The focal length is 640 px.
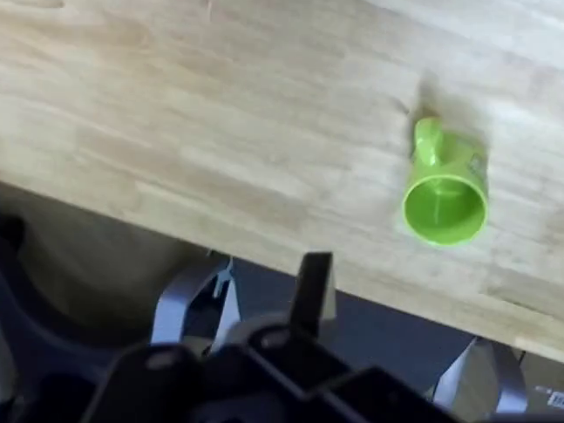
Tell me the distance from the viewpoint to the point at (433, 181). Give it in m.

Roughly 0.692 metres from the viewpoint.

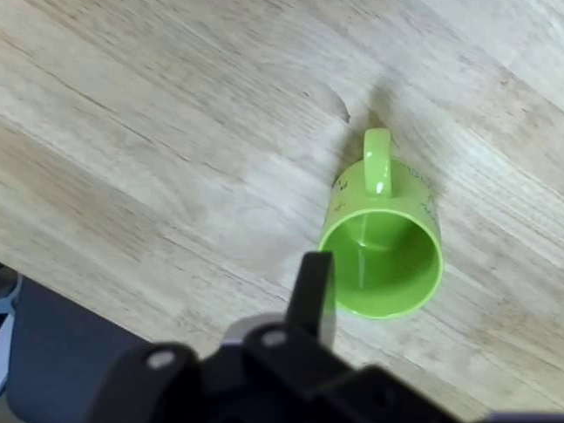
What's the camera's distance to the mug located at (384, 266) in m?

About 0.492 metres from the camera.

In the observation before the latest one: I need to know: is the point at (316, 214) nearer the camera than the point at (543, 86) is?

no

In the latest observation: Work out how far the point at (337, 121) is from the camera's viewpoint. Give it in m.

About 0.477 metres.

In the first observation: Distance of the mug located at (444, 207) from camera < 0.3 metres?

no

